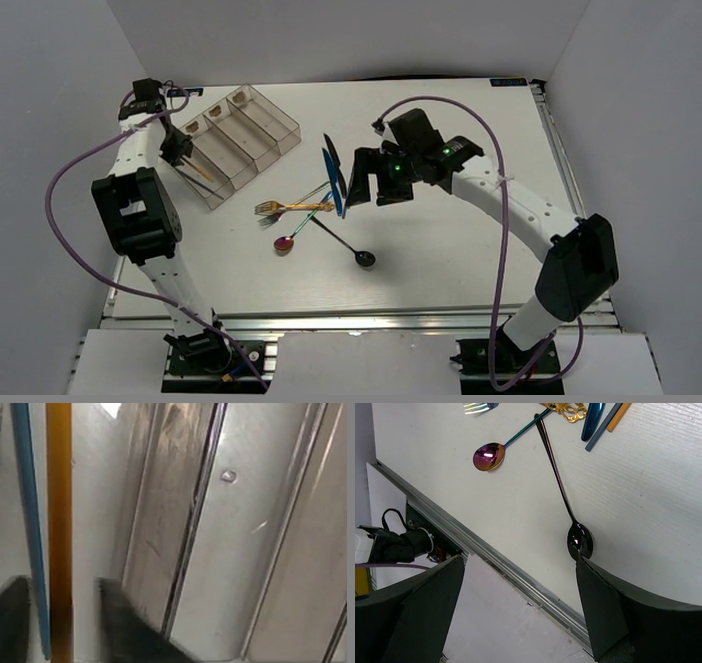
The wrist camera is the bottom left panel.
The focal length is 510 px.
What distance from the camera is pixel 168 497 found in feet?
0.811

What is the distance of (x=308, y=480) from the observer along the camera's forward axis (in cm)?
26.7

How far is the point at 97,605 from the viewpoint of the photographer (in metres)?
0.260

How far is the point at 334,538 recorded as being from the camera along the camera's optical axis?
0.288m

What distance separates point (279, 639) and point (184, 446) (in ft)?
0.445

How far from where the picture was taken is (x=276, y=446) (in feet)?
0.831

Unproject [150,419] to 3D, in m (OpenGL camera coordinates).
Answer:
(-0.010, 0.051, -0.227)

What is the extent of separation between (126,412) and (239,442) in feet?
0.187

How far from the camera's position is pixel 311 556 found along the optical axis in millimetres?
289

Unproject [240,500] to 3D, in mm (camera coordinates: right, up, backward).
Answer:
(32, 16, -260)

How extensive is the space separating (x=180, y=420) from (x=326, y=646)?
0.173m

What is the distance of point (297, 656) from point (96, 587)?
13.6 centimetres

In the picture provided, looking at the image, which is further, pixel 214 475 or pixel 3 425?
pixel 214 475

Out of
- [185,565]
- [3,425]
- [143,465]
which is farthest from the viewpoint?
[185,565]

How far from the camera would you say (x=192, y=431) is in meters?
0.236

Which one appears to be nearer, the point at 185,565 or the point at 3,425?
the point at 3,425

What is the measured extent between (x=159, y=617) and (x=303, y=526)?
0.089 meters

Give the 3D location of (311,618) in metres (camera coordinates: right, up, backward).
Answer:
(0.078, -0.049, -0.309)

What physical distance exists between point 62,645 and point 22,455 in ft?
0.346

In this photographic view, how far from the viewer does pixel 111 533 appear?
24.5cm

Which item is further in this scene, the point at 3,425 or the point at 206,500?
the point at 206,500

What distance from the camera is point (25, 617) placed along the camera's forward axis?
0.132 m

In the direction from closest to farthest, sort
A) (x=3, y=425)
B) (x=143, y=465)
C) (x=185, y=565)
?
(x=3, y=425), (x=143, y=465), (x=185, y=565)
